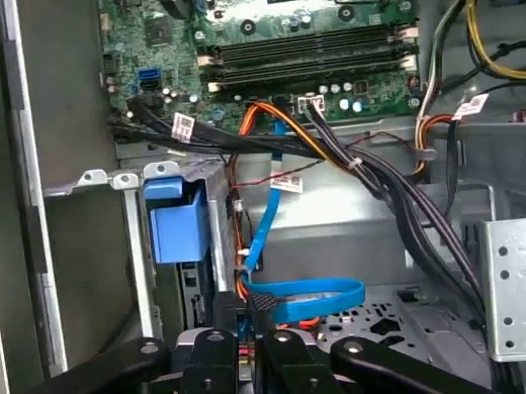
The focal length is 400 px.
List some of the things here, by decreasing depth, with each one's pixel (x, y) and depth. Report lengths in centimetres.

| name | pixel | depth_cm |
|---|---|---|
| black memory slot | [280, 48] | 30.6 |
| black memory slot | [305, 70] | 30.4 |
| blue plastic latch | [180, 233] | 18.7 |
| blue plastic latch | [165, 188] | 18.2 |
| blue flat cable | [311, 309] | 17.1 |

